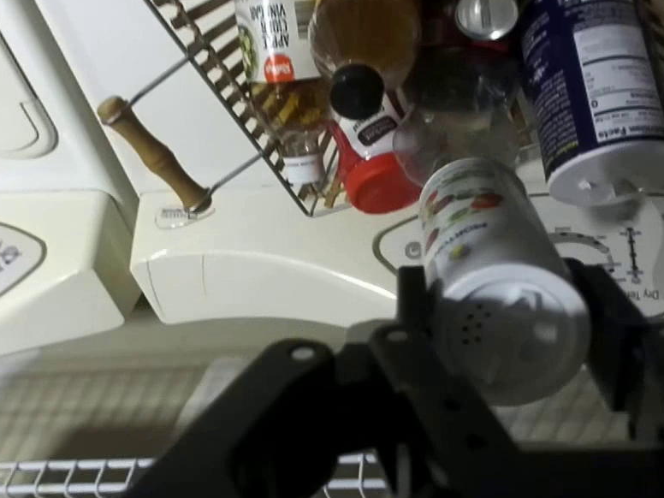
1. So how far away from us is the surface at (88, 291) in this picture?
67.1 cm
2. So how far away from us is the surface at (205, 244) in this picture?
63.9 cm
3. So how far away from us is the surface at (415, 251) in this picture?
59.2 cm
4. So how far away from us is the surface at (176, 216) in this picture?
66.0 cm
